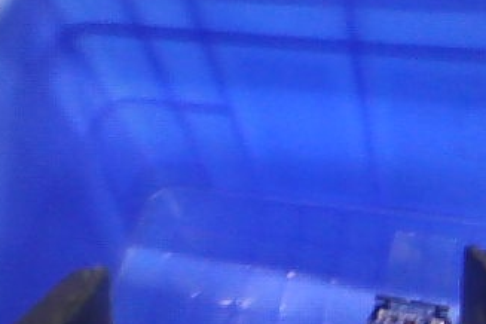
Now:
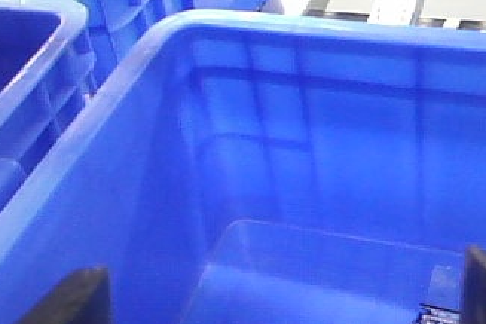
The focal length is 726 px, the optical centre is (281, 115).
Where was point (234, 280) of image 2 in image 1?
[160, 265]
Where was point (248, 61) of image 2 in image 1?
[131, 15]
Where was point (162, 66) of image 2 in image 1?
[13, 35]
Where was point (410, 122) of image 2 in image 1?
[349, 79]
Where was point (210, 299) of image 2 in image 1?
[132, 295]
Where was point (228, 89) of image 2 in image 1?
[114, 49]
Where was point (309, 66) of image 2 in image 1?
[210, 19]
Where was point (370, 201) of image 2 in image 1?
[313, 164]
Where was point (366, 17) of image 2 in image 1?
out of view
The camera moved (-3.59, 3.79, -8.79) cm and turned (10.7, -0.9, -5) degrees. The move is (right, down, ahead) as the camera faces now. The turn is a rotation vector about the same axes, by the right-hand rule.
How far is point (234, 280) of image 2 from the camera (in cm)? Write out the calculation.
Same point in image 1: (160, 265)
Lens distortion: small
With the camera's turn undone = (160, 265) rotated by (-10.7, 0.9, 5) degrees = (146, 401)
Disparity in y = 401 - 280 = 121 px
Pixels from centre = 401 - 115 = 286 px
Depth = (focal length · move down - pixels from centre · move ahead) / disparity = (726 · 3.79 - 286 · (-8.79)) / 121 = (2751.54 - (-2513.94)) / 121 = 5265.48 / 121 = 43.5 cm
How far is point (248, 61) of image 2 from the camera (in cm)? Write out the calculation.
Same point in image 1: (131, 15)
Lens distortion: small
With the camera's turn undone = (131, 15) rotated by (-10.7, 0.9, 5) degrees = (148, 139)
Disparity in x = 148 - 248 = -100 px
Pixels from centre = 148 - 281 = -133 px
Depth = (focal length · move right - pixels from centre · move ahead) / disparity = (726 · (-3.59) - (-133) · (-8.79)) / (-100) = (-2606.34 - 1169.07) / (-100) = -3775.41 / (-100) = 37.8 cm
